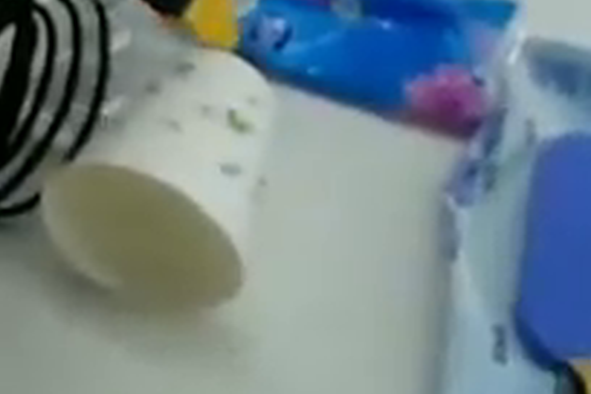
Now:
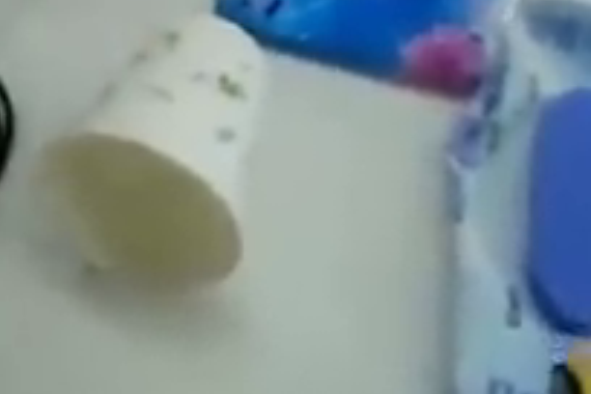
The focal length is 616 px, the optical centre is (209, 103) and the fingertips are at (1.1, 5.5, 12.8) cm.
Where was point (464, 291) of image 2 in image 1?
[455, 326]
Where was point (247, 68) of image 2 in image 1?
[255, 102]
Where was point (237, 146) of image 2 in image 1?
[243, 179]
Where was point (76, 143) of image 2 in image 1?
[86, 171]
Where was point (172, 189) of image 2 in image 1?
[177, 218]
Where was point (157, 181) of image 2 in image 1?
[164, 209]
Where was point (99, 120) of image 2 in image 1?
[109, 150]
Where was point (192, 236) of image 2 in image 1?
[195, 263]
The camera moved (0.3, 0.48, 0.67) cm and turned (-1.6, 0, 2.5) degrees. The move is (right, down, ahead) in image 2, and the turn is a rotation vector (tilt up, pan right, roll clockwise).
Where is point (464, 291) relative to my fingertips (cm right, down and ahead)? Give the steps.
Match in image 1: (455, 326)
Lens distortion: too large to triangulate
Estimated depth ≈ 18.2 cm
Right of the camera ≈ 8.3 cm
Down from the camera ≈ 6.1 cm
Offset = (right, down, depth) − fingertips = (8.3, 6.1, 18.2) − (1.1, 5.5, 12.8) = (7.2, 0.6, 5.4) cm
Between the fingers? no
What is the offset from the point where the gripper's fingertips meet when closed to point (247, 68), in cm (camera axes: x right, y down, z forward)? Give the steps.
Match in image 1: (255, 102)
Lens distortion: small
With the camera's turn undone = (255, 102) rotated by (1.6, 0, -2.5) degrees = (255, 83)
Parallax in y = 83 − 68 = 15 px
Pixels from centre = 83 − 103 = -20 px
Depth = (focal length × move down − pixels from centre × move ahead) ÷ parallax = (616 × 0.48 − (-20) × 0.67) ÷ 15 = (295.68 − (-13.4)) ÷ 15 = 309.08 ÷ 15 = 20.6 cm
Right of the camera = (x − centre x) × depth ÷ focal length = (247 − 209) × 20.6 ÷ 616 = 1.3 cm
Down from the camera = (y − centre y) × depth ÷ focal length = (68 − 103) × 20.6 ÷ 616 = -1.2 cm
Offset = (right, down, depth) − fingertips = (1.3, -1.2, 20.6) − (1.1, 5.5, 12.8) = (0.2, -6.7, 7.8) cm
Between the fingers? no
